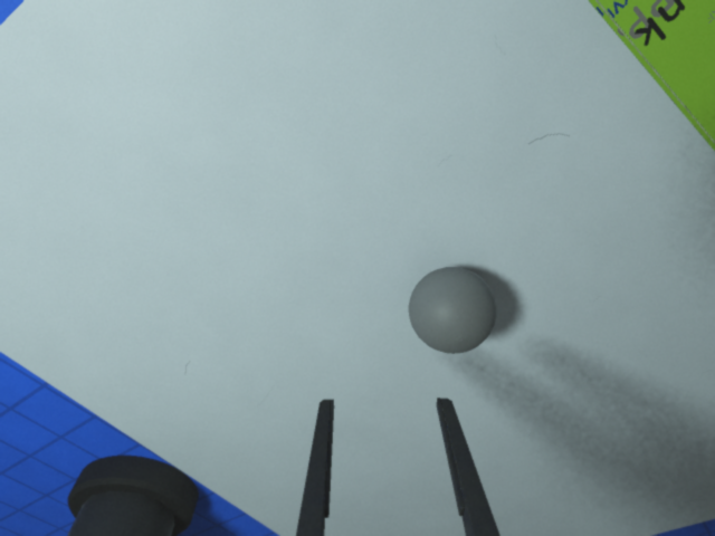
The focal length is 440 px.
1. If you stretched a string from the spot at pixel column 684, row 414 straight to the ball at column 453, row 309, how long would it be in centimeters? Digits only.
22.1
2. Compare the depth of the spot at pixel column 37, row 401 and the spot at pixel column 457, row 210; which is closer to the camera?
spot at pixel column 457, row 210
3. Estimate how far from the lens the ball at column 453, row 309 is. In centimeters, please. Digits only.
19.8
4. What is the depth value of the spot at pixel column 285, row 366 in centimeters? Digits only.
27.1
5. Please estimate how far the spot at pixel column 590, row 480 lies from the spot at pixel column 623, row 313. In centimeters, please. Digits only.
17.1
6. Could you check which is nearer to the camera, the spot at pixel column 623, row 313 or the spot at pixel column 590, row 480?
spot at pixel column 623, row 313
